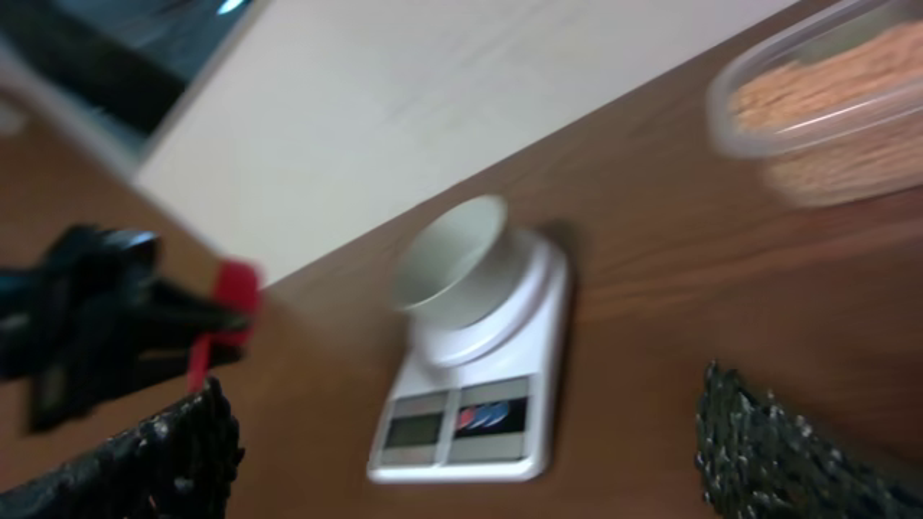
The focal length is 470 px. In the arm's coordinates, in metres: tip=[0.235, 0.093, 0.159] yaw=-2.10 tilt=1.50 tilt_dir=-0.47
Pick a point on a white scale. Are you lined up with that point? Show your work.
White scale: pixel (466, 423)
Going straight down, the gripper lands: below the image
Error right in the image ≈ -0.107 m
Error up in the image ≈ 0.153 m
Image right, in the arm's axes = (cos(yaw), sin(yaw)) = (cos(-2.10), sin(-2.10)) = (-0.505, -0.863)
Image up, in the arm's axes = (-sin(yaw), cos(yaw)) = (0.863, -0.505)
Move = error right × image right + error up × image up = -0.107 × (-0.505, -0.863) + 0.153 × (0.863, -0.505) = (0.186, 0.015) m
Goal = tip + move = (0.235, 0.093) + (0.186, 0.015) = (0.421, 0.108) m
Length of the move = √(0.186² + 0.015²) = 0.187 m
Lined up (within 0.02 m)? 0.187 ≥ 0.02, so no
